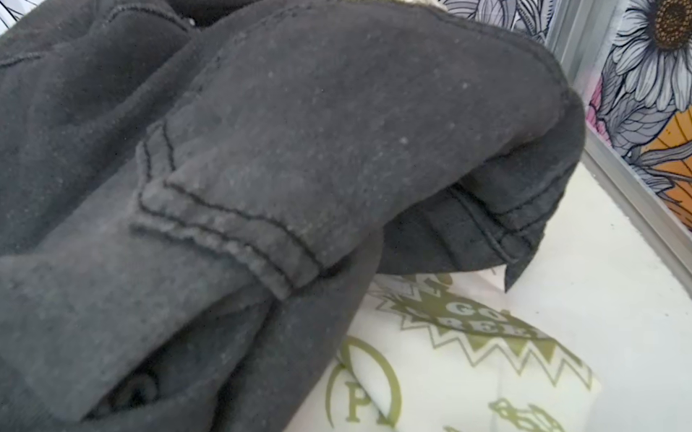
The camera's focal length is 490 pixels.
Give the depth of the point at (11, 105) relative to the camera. 0.135 m or so.
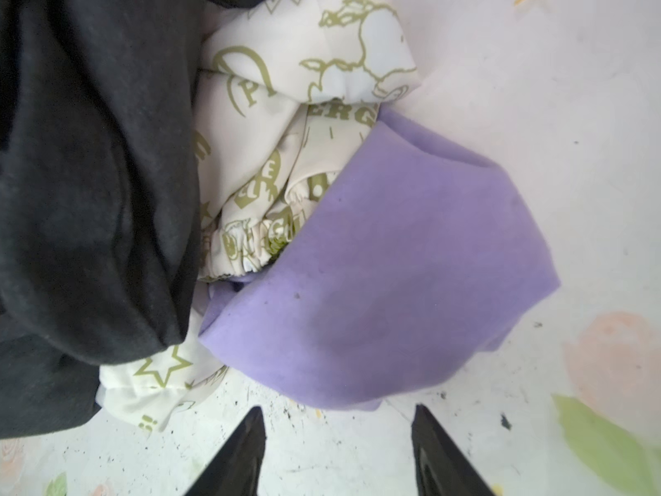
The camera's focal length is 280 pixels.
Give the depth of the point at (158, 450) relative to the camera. 0.188 m or so.
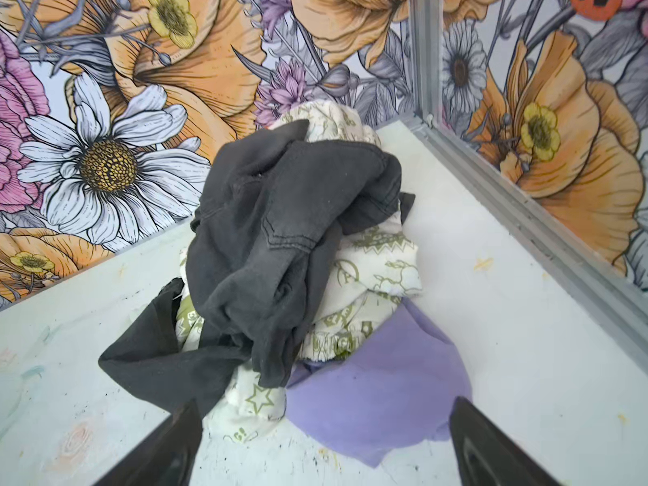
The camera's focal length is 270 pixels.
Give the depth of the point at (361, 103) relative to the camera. 0.520 m or so.
